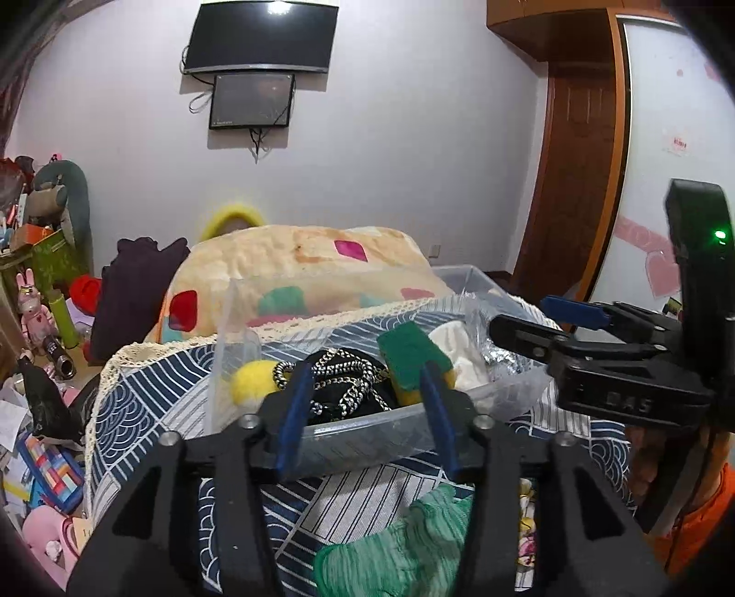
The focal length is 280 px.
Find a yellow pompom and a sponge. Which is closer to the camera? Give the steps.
Yellow pompom: pixel (251, 382), depth ≈ 16.0 cm
Sponge: pixel (407, 349), depth ≈ 19.5 cm
Depths: 16.0 < 19.5
Closer to the camera: yellow pompom
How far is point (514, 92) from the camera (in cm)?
153.7
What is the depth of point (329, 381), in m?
0.192
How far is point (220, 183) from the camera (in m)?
1.218
